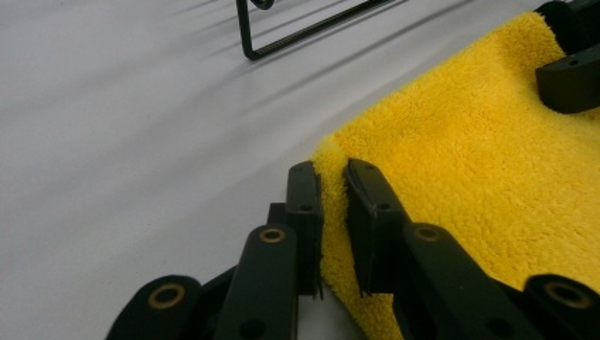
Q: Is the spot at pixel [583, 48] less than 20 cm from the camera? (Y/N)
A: Y.
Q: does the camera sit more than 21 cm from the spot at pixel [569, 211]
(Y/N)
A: N.
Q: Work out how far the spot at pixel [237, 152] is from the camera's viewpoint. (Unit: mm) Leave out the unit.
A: 125
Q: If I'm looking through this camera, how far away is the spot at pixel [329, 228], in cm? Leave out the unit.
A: 9.0
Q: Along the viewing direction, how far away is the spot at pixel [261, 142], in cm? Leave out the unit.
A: 12.8
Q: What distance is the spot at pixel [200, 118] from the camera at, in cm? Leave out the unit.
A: 13.2
